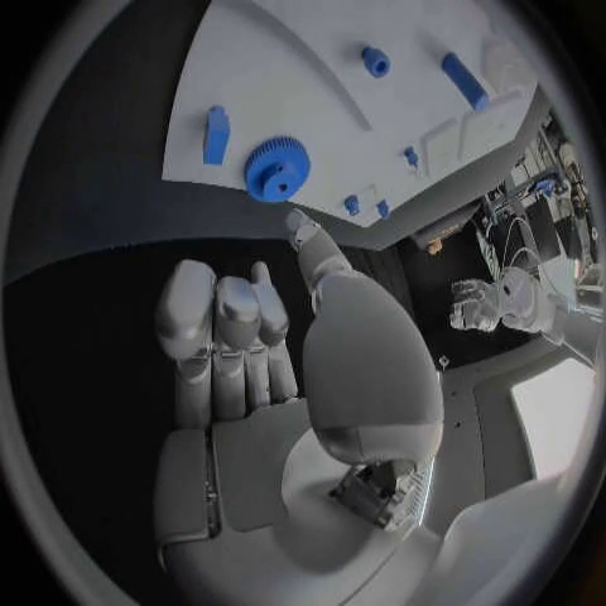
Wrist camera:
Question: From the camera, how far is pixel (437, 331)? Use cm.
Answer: Around 223.9 centimeters

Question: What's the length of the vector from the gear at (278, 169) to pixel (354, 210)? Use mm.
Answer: Around 143 millimeters

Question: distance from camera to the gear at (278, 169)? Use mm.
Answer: Around 123 millimeters

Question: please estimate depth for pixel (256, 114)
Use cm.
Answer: Around 8.8 centimeters

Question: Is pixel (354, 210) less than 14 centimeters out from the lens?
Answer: No

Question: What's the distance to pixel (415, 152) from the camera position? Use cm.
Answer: Around 15.4 centimeters

